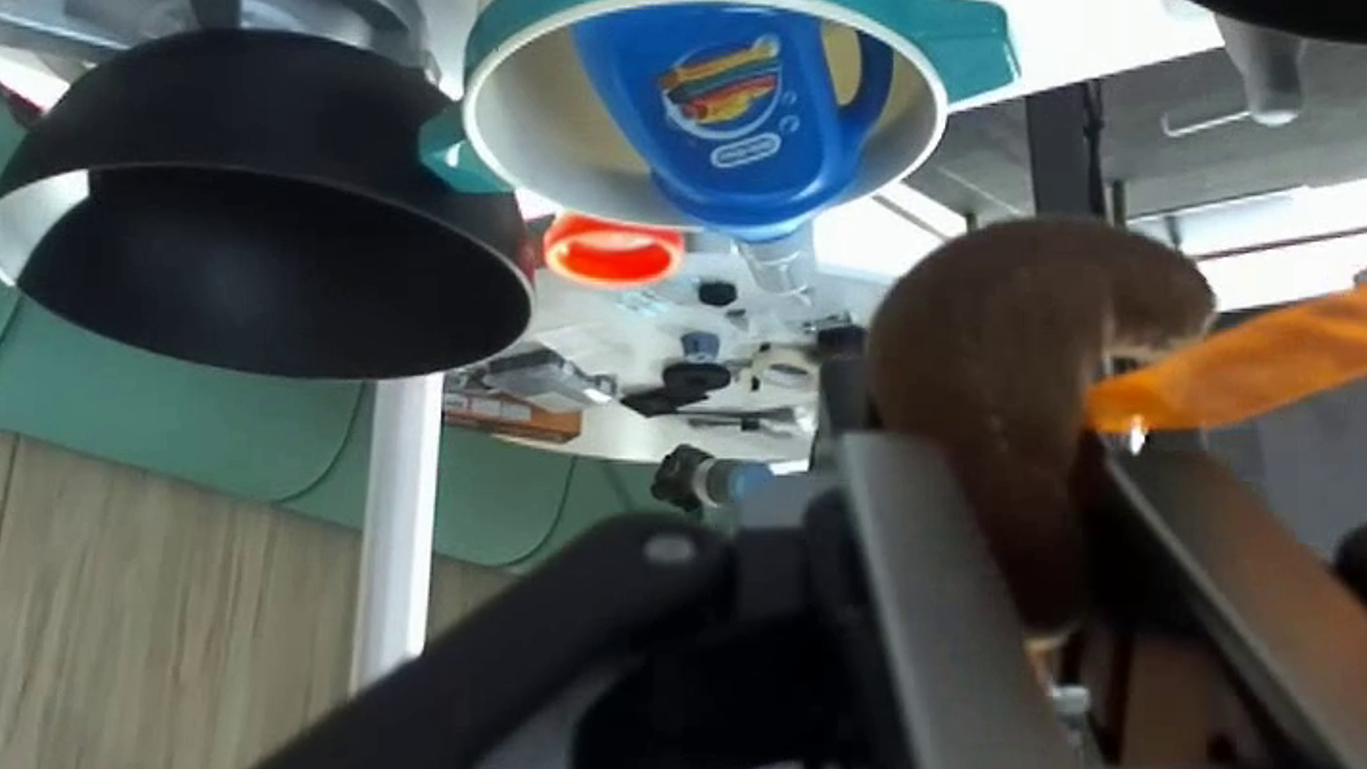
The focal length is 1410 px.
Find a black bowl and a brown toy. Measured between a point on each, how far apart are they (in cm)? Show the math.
Black bowl: pixel (229, 225), depth ~ 49.4 cm
Brown toy: pixel (1045, 296), depth ~ 14.1 cm
Gap in the image plane ~ 19.8 cm
Depth gap = 49.4 - 14.1 = 35.3 cm
Distance = sqrt(gap in the image plane**2 + depth gap**2) = sqrt(19.8**2 + 35.3**2) = 40.5 cm
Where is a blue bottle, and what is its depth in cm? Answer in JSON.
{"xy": [706, 71], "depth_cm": 33.5}
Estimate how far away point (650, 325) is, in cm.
205.1
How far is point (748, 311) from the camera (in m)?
1.987
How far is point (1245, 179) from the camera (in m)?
3.118
